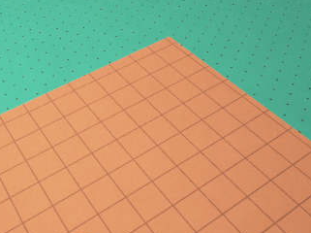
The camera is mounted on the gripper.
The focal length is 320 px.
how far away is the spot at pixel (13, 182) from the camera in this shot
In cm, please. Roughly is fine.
21 cm
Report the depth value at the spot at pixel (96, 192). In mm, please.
209 mm
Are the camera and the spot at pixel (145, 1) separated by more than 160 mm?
yes
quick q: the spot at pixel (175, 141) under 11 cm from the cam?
no
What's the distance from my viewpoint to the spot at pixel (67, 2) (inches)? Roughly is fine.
14 in
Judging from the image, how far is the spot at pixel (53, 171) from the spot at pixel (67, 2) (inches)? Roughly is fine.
9 in
